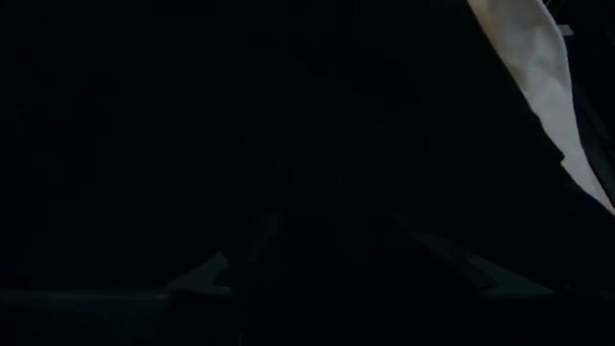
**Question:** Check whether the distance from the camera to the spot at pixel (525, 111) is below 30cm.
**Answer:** Yes

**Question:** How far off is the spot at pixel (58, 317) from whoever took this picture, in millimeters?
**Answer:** Roughly 36mm

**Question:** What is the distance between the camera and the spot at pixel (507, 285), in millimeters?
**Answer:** Roughly 60mm

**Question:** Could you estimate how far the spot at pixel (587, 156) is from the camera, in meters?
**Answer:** Roughly 0.164m

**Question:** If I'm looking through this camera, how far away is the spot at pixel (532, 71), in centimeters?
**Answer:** Roughly 18.5cm

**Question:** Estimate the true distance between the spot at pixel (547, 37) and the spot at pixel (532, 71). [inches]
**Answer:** Roughly 0.9in

